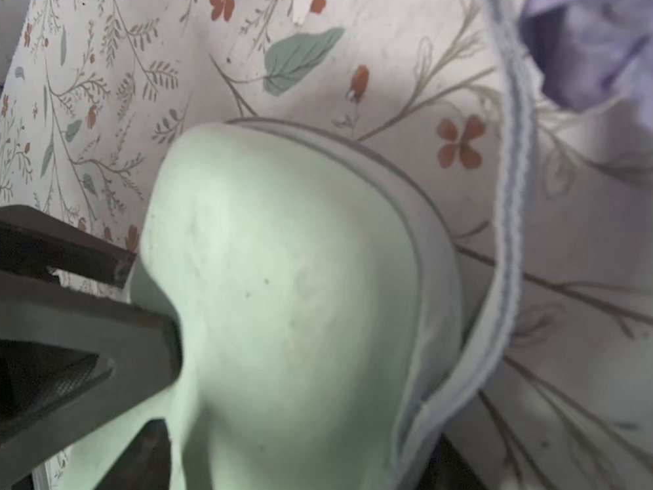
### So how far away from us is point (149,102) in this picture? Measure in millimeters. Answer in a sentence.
In this image, the depth of point (149,102) is roughly 188 mm.

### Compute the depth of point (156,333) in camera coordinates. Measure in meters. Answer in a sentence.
From the lens, point (156,333) is about 0.103 m away.

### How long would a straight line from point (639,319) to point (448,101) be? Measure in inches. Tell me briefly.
Straight-line distance, point (639,319) to point (448,101): 2.1 in.

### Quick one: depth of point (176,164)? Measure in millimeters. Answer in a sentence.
Seen from the camera, point (176,164) lies at a depth of 104 mm.

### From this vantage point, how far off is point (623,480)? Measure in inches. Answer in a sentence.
From where the picture was taken, point (623,480) is about 3.3 in away.

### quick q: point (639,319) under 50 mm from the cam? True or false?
False

